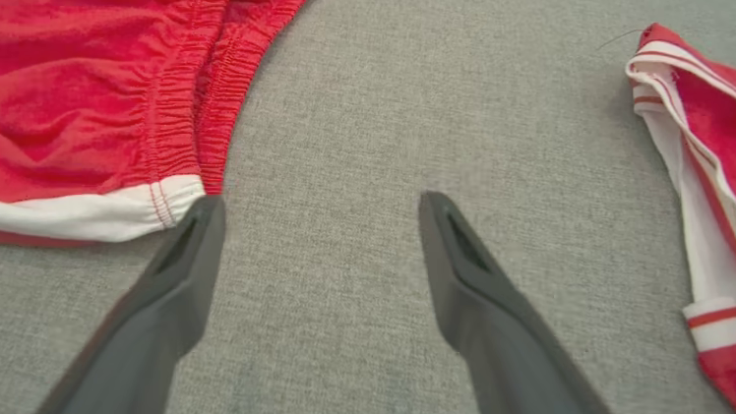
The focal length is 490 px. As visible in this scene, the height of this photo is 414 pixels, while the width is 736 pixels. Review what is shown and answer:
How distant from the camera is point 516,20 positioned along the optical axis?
0.953 ft

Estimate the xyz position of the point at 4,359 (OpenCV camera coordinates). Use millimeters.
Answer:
(-122, 52, 150)

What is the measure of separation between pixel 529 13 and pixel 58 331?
0.295m

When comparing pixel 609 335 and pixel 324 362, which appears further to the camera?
pixel 609 335

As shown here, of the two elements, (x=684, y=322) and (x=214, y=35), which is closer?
(x=684, y=322)

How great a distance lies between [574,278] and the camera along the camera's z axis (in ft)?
0.646

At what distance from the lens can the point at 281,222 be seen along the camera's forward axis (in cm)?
18.9

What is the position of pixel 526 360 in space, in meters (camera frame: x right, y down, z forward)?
(0.023, 0.022, 0.076)

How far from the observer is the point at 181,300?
8.2 cm

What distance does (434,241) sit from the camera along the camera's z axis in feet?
0.336

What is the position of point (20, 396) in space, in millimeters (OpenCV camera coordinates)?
(-112, 62, 146)

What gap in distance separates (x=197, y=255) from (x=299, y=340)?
87mm

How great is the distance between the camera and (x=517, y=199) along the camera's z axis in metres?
0.213

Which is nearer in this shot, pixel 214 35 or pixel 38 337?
pixel 38 337

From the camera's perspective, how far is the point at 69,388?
0.206ft

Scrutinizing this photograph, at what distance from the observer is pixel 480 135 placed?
22.9 cm

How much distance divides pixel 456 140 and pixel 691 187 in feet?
0.331

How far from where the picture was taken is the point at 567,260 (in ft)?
0.658

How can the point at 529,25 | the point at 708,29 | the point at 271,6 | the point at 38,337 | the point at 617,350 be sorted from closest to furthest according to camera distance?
1. the point at 38,337
2. the point at 617,350
3. the point at 271,6
4. the point at 529,25
5. the point at 708,29

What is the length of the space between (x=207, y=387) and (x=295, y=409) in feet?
0.097

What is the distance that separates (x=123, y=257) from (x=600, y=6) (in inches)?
12.39

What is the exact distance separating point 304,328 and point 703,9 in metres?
0.346

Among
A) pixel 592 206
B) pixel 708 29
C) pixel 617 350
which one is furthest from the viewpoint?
pixel 708 29
